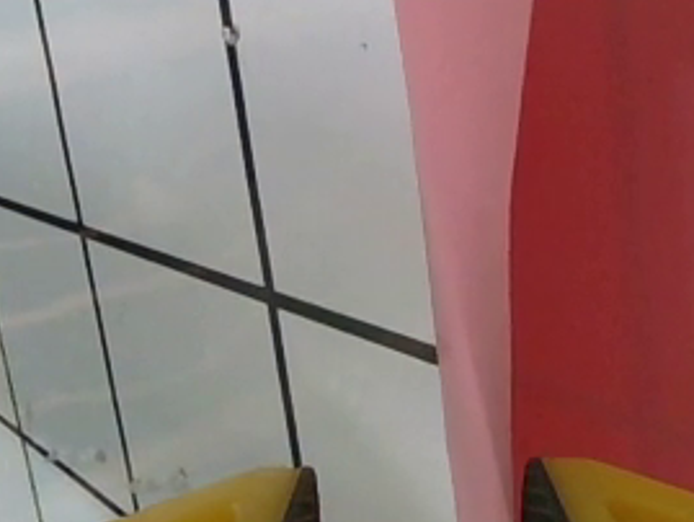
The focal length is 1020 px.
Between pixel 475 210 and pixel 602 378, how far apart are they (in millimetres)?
34

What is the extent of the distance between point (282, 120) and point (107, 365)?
0.145 m

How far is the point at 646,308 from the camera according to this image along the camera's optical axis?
0.148 meters

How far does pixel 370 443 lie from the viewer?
0.218m

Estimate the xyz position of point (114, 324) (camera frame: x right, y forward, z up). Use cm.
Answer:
(-6.8, 30.9, -1.8)

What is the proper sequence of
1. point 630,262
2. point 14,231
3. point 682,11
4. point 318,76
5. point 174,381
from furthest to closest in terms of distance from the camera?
point 14,231, point 174,381, point 318,76, point 630,262, point 682,11

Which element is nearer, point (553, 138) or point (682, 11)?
point (682, 11)

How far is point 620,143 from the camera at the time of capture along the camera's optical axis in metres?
0.142

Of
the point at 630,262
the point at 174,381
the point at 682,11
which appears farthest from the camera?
the point at 174,381

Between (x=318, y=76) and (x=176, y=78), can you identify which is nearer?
(x=318, y=76)

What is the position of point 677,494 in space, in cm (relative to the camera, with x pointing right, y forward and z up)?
(2.6, 8.2, -1.8)

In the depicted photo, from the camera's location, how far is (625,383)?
15.6 cm

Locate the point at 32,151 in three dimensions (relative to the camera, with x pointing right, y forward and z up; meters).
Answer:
(-0.098, 0.322, 0.035)

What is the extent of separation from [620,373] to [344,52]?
0.075m

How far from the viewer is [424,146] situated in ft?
0.575

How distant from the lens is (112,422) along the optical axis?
13.13 inches

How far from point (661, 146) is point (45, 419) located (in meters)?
0.303

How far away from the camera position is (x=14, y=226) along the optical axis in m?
0.355

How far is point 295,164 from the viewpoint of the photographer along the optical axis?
20.8 cm

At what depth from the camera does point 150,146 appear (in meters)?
0.257

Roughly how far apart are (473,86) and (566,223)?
0.027m

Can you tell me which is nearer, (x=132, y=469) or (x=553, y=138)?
(x=553, y=138)
